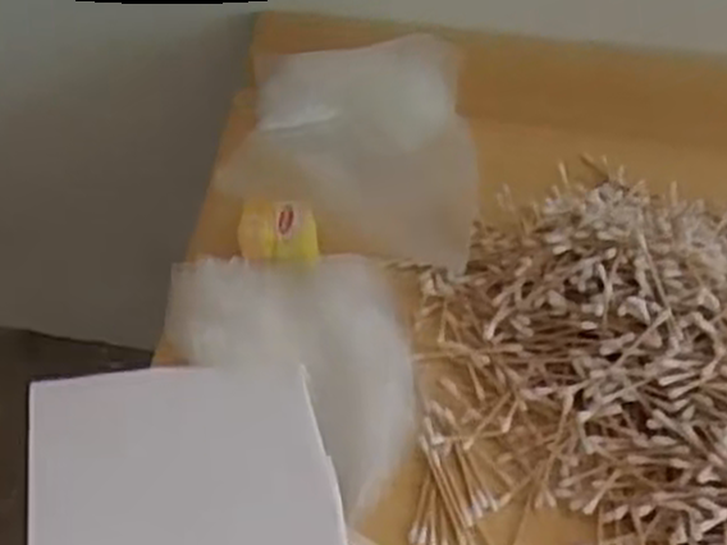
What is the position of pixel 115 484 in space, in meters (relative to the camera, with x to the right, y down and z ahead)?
(-0.049, 0.042, 0.200)

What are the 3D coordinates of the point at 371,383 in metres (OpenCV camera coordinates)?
(0.005, 0.064, 0.593)

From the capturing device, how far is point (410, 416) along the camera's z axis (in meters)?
0.59

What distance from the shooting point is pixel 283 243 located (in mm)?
659

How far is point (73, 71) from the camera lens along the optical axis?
46.58 inches

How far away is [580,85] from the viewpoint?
936mm

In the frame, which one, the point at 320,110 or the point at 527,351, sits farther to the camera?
the point at 320,110

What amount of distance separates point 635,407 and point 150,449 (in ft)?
1.48

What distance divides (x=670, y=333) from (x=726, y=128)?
1.237 feet

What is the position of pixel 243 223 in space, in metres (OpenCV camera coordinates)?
(-0.078, -0.032, 0.663)

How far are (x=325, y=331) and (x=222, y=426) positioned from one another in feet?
1.32

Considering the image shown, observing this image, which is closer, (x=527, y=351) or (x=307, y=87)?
(x=527, y=351)

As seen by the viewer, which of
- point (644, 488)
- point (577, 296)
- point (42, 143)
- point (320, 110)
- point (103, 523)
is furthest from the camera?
point (42, 143)

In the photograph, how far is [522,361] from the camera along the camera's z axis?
0.64 meters

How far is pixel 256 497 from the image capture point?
0.20 m

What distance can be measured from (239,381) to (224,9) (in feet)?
3.45

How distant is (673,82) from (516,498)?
0.49m

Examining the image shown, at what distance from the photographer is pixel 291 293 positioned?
63.8 cm

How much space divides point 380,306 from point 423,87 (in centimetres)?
20.1

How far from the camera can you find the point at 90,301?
4.088 feet

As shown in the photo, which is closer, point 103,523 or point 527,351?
point 103,523

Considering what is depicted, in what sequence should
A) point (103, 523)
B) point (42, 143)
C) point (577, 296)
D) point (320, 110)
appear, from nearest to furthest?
1. point (103, 523)
2. point (577, 296)
3. point (320, 110)
4. point (42, 143)

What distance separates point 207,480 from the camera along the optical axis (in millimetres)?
205
